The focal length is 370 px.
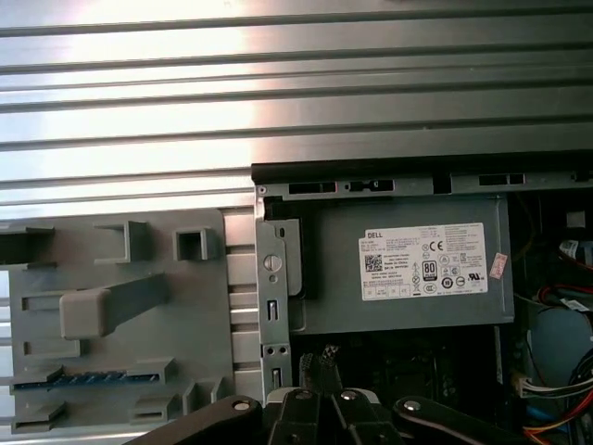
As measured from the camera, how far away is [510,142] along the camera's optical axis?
385 millimetres

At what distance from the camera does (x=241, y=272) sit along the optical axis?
37.5 cm

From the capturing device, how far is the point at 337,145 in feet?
1.25

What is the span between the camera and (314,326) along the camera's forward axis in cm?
21.9

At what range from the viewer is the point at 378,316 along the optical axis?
220 mm

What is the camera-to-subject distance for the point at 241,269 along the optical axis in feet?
1.23

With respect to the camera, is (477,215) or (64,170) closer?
(477,215)

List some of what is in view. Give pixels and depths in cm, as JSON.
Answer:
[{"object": "ram", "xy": [82, 378], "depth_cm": 35.2}]

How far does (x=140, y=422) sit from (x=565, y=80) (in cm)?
55.4

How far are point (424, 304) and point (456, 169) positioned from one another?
0.08 m

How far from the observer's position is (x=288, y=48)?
0.38 m

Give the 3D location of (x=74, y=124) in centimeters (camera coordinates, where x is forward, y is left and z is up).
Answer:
(37.7, 22.9, 10.7)

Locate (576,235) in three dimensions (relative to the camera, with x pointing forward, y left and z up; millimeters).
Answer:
(305, -237, -7)

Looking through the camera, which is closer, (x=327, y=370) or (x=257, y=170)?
(x=327, y=370)

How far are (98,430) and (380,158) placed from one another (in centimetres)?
38.0

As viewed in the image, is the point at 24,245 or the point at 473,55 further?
the point at 473,55

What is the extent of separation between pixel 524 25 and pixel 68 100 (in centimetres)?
49.0

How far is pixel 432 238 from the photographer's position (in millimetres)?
222
